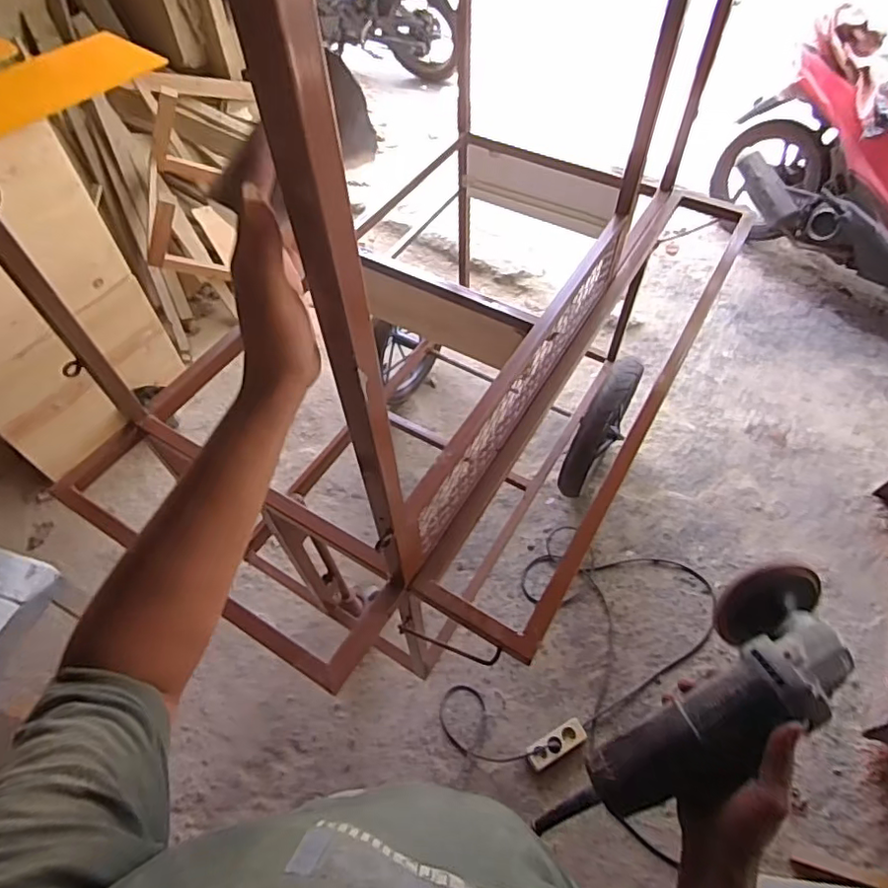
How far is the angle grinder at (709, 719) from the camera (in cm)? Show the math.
Endpoints: (763, 566), (542, 834)
Real size ≈ 30.1 cm
Size in the image = √((763 - 542)² + (834 - 566)²) = 347 px
Focal length ≈ 570 px
Depth = focal length × real size / size in the image = 570 × 30.1 / 347 = 49.4 cm
